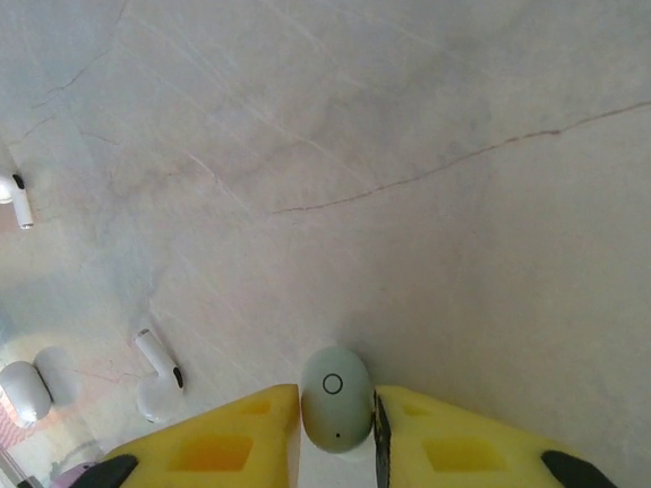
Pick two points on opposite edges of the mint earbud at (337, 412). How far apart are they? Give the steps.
True size ≈ 2.2 cm
Edge pixels: (337, 345), (337, 453)
Apparent size = 453 − 345 = 108 px
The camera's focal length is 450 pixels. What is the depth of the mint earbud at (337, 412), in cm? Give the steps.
Depth = focal length × true size / apparent size = 450 × 2.2 / 108 = 9.2 cm
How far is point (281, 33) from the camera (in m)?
0.09
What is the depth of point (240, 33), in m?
0.09
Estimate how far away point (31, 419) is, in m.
0.31
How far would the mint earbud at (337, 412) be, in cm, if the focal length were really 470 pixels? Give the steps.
Depth = focal length × true size / apparent size = 470 × 2.2 / 108 = 9.6 cm
